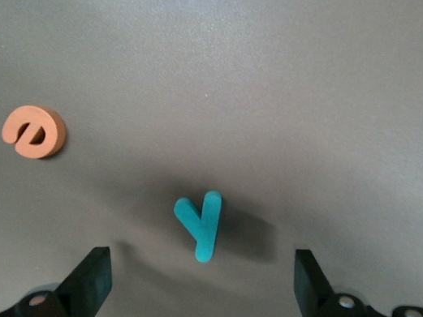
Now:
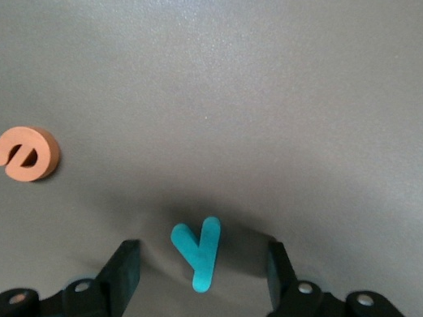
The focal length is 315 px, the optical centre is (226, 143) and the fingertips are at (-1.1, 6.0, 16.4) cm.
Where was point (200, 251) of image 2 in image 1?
[202, 223]
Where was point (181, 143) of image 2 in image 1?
[182, 120]
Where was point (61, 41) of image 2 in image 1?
[64, 22]
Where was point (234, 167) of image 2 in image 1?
[234, 143]
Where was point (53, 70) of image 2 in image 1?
[57, 51]
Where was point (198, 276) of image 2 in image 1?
[200, 247]
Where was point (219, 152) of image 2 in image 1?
[219, 128]
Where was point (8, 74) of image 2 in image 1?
[14, 54]
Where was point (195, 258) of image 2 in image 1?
[197, 230]
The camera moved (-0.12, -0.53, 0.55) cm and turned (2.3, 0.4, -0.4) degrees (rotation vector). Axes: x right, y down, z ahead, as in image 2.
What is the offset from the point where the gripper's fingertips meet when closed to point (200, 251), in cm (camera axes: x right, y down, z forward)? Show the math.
Same point in image 1: (202, 223)
Lens distortion: small
Corrected for the turn = (202, 223) rotated by (-2.3, -0.4, 0.4) degrees = (199, 236)
Disparity in y = 236 − 251 = -15 px
Pixels from centre = 236 − 143 = 93 px
Depth = (focal length × move down − pixels from centre × move ahead) / disparity = (315 × (-0.53) − 93 × 0.55) / (-15) = (-166.95 − 51.15) / (-15) = -218.1 / (-15) = 14.5 cm
Right of the camera = (x − centre x) × depth / focal length = (200 − 226) × 14.5 / 315 = -1.2 cm
Down from the camera = (y − centre y) × depth / focal length = (251 − 143) × 14.5 / 315 = 5.0 cm
Offset = (right, down, depth) − fingertips = (-1.2, 5.0, 14.5) − (-1.1, 6.0, 16.4) = (-0.1, -1.0, -1.9) cm
Would the fingertips close on that exact spot? maybe
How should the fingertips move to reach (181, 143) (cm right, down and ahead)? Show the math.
Same point in image 1: (182, 120)
Lens distortion: small
Corrected for the turn = (182, 120) rotated by (-2.3, -0.4, 0.4) degrees = (180, 132)
Disparity in y = 132 − 143 = -11 px
Pixels from centre = 132 − 143 = -11 px
Depth = (focal length × move down − pixels from centre × move ahead) / disparity = (315 × (-0.53) − (-11) × 0.55) / (-11) = (-166.95 − (-6.05)) / (-11) = -160.9 / (-11) = 14.6 cm
Right of the camera = (x − centre x) × depth / focal length = (181 − 226) × 14.6 / 315 = -2.1 cm
Down from the camera = (y − centre y) × depth / focal length = (143 − 143) × 14.6 / 315 = 0.0 cm
Offset = (right, down, depth) − fingertips = (-2.1, 0.0, 14.6) − (-1.1, 6.0, 16.4) = (-1.0, -6.0, -1.8) cm
Would the fingertips close on that exact spot? no
